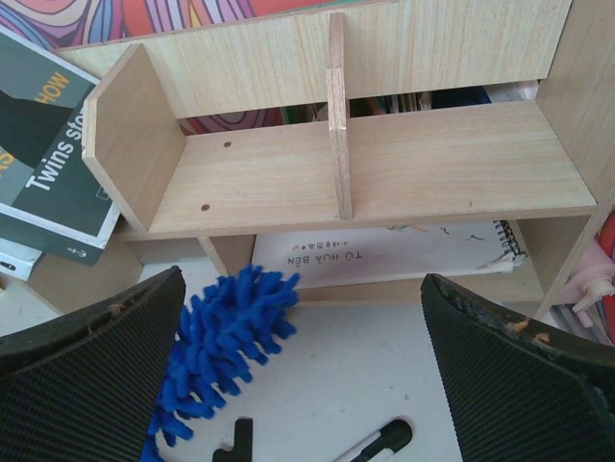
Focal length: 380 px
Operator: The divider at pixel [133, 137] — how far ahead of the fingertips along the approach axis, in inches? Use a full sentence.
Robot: For the fingertips to be even with the divider at pixel [133, 137], the arm must advance 7.5in.
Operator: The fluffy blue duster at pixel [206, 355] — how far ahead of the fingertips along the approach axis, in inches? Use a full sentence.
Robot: For the fingertips to be even with the fluffy blue duster at pixel [206, 355], the arm must advance 0.3in.
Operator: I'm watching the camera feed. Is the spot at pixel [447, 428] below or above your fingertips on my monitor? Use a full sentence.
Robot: In the 2D image, the spot at pixel [447, 428] is below the fingertips.
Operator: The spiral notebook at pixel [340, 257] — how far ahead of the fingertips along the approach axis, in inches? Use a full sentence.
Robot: For the fingertips to be even with the spiral notebook at pixel [340, 257], the arm must advance 6.8in.
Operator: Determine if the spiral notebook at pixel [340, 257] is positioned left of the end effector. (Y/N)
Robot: N
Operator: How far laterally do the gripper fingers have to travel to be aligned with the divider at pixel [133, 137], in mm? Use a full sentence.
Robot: To line the gripper up with the divider at pixel [133, 137], it needs to move 150mm left.
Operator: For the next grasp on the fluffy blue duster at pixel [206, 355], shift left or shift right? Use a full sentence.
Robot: Measured against the claw, the fluffy blue duster at pixel [206, 355] lies left.
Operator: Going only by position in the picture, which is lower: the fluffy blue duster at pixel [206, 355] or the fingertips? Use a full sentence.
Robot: The fluffy blue duster at pixel [206, 355] is lower in the picture.
